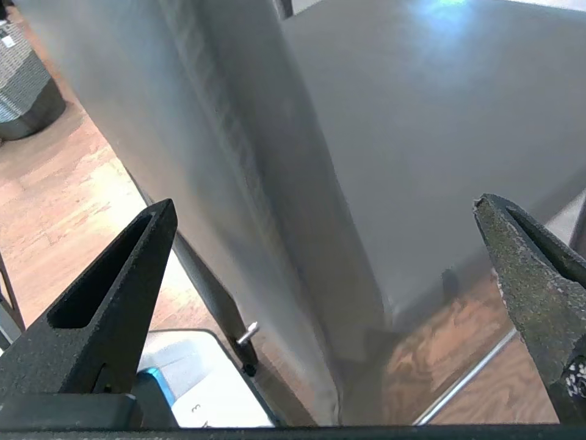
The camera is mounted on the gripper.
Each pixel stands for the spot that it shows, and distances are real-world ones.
As the crow flies, the spot at pixel [97, 228] to the spot at pixel [528, 409] is 117.1 cm.
As the crow flies, the spot at pixel [583, 293] to the spot at pixel [558, 258] is 1.3 cm.
As the crow flies, the spot at pixel [520, 386] to the spot at pixel [165, 242] is 74.4 cm.
